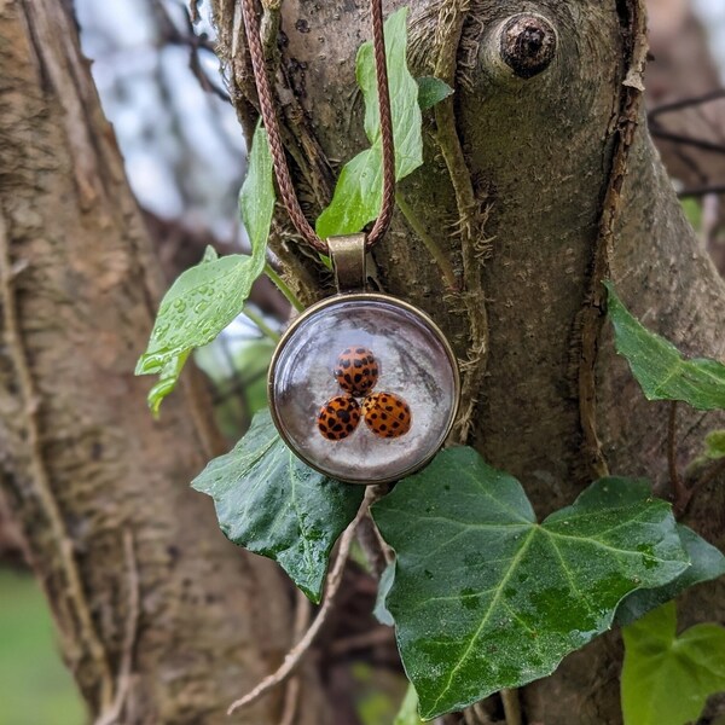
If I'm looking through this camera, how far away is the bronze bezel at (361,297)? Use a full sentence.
As far as I can tell, the bronze bezel at (361,297) is 17.7 centimetres from the camera.

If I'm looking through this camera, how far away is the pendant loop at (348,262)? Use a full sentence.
As far as I can tell, the pendant loop at (348,262) is 17.7 centimetres from the camera.

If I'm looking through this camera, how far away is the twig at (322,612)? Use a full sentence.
As far as I can tell, the twig at (322,612) is 21.8 centimetres from the camera.

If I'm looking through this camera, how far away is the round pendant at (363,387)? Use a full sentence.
As far as I can tell, the round pendant at (363,387) is 17.7 centimetres from the camera.

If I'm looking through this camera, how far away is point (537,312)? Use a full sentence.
As far as I can tell, point (537,312) is 19.3 centimetres from the camera.

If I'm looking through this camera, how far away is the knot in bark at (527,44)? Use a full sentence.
As far as I can tell, the knot in bark at (527,44) is 16.5 centimetres from the camera.

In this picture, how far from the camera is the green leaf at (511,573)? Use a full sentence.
Relative to the camera, the green leaf at (511,573) sits at a depth of 18.0 centimetres.

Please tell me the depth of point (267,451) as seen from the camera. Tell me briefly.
Point (267,451) is at a depth of 19.0 centimetres.

